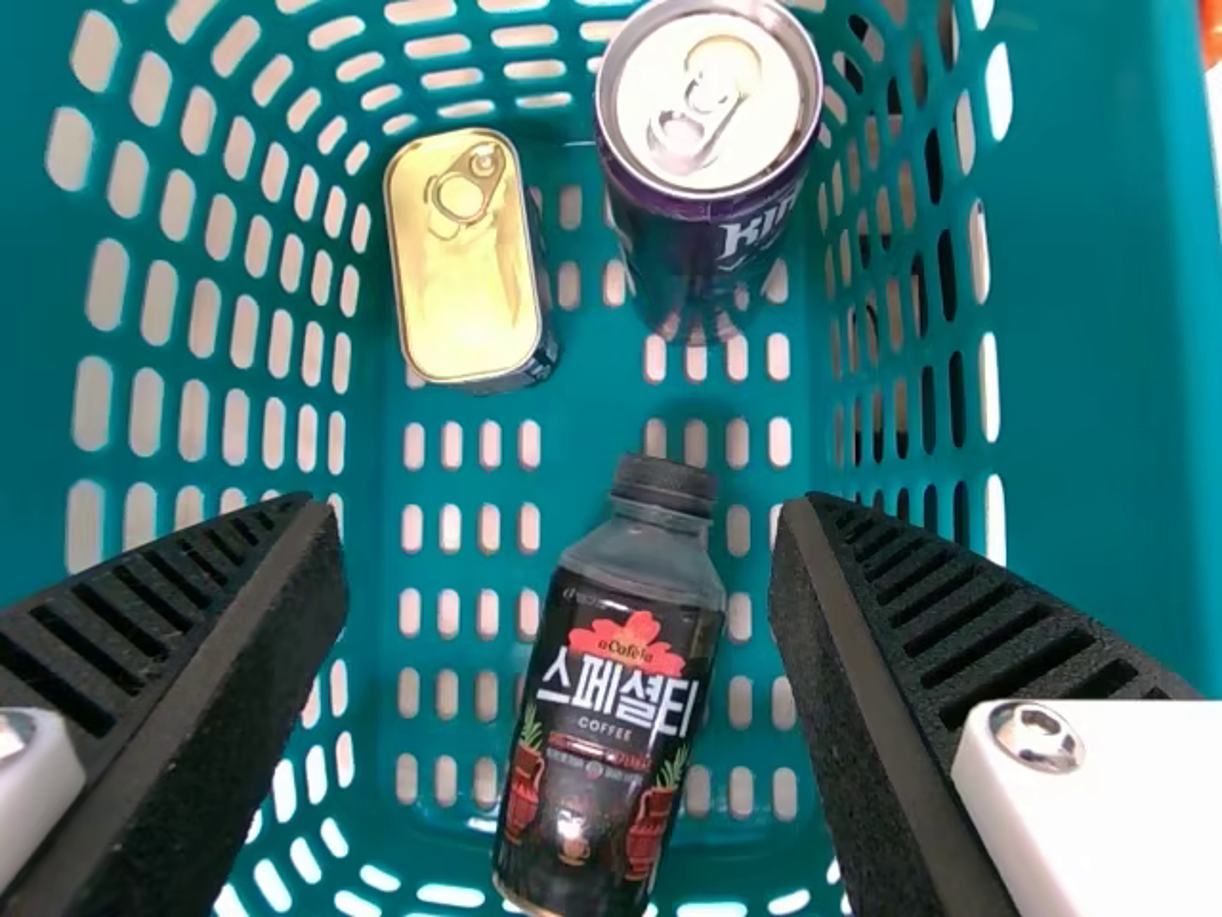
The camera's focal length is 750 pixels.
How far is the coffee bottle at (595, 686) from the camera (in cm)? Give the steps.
True size: about 6.3 cm
Edges: (528, 671), (704, 712)
Size in pixels = sqrt((704 - 528)^2 + (712 - 671)^2) = 181 px
Distance = focal length * true size / size in pixels = 750 * 6.3 / 181 = 26.1 cm
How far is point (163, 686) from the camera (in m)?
0.076
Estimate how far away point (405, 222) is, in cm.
29.5
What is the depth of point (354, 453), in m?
0.321
